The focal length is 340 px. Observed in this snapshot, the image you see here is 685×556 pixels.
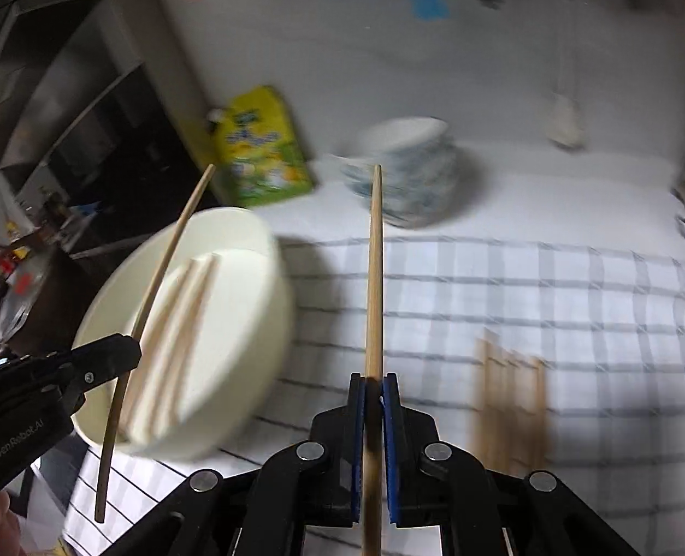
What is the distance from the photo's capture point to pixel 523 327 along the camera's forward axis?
24.8 cm

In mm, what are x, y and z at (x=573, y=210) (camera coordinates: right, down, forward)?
(265, -85, 319)

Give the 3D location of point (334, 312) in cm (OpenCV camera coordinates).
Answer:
(-0.8, 3.3, 32.0)

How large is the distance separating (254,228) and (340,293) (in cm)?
11.7

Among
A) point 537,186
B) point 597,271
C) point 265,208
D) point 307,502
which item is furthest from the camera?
point 265,208

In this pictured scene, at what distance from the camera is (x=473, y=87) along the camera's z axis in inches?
13.05

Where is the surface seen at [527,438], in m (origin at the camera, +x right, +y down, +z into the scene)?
(0.129, 0.111, 0.189)

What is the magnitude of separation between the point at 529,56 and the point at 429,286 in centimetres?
29.4

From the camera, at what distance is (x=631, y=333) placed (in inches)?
8.03

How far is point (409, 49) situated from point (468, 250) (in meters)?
0.25

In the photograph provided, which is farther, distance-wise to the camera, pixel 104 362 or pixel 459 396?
pixel 459 396

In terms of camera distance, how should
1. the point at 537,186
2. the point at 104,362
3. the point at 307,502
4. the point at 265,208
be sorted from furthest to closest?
the point at 265,208 → the point at 537,186 → the point at 104,362 → the point at 307,502

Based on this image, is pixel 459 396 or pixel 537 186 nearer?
pixel 459 396

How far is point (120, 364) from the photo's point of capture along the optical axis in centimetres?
14.0

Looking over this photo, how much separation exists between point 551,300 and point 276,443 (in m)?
0.27

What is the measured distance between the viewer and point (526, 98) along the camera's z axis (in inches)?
12.40

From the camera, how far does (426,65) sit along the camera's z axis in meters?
0.33

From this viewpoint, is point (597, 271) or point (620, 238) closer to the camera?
point (597, 271)

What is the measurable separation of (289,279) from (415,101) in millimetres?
266

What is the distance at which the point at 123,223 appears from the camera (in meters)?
0.60

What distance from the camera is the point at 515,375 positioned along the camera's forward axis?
0.22 metres

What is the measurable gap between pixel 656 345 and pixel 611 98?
0.958 feet

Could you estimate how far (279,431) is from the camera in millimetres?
254
